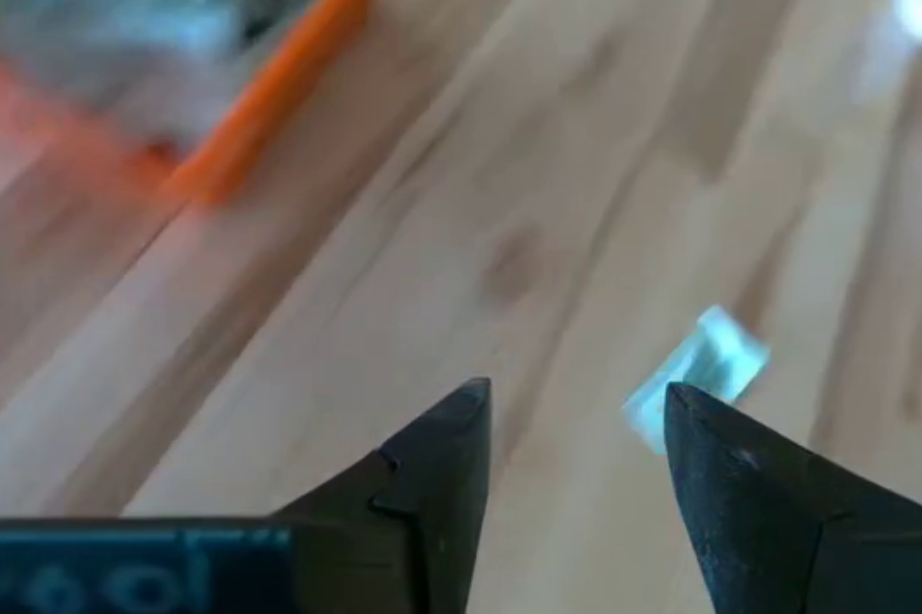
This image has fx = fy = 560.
end effector lateral offset to the orange bin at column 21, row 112 ... left 7.1 inches
the orange bin vert. offset from the tool axis, wrist cam ... up 2.2 inches
the orange bin forward separation from the gripper tips along the approach axis ... 3.8 inches
